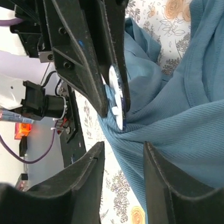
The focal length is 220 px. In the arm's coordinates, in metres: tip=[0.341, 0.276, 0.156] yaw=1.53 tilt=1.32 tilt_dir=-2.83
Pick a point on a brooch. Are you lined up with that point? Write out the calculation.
Brooch: at (117, 100)
Where the gripper would land if it went straight down: (131, 146)
Offset right in the picture ≈ 0.004 m
Offset up in the picture ≈ 0.029 m
Picture right, in the arm's axes = (cos(yaw), sin(yaw)) = (cos(1.53), sin(1.53)) = (0.041, 0.999)
Picture up, in the arm's axes = (-sin(yaw), cos(yaw)) = (-0.999, 0.041)
Move = offset right · picture right + offset up · picture up = 0.004 · (0.041, 0.999) + 0.029 · (-0.999, 0.041) = (-0.029, 0.005) m
Target = tip + move = (0.341, 0.276) + (-0.029, 0.005) = (0.312, 0.281) m
Length of the move = √((-0.029)² + 0.005²) = 0.029 m
Lined up (within 0.02 m)? 0.029 ≥ 0.02, so no
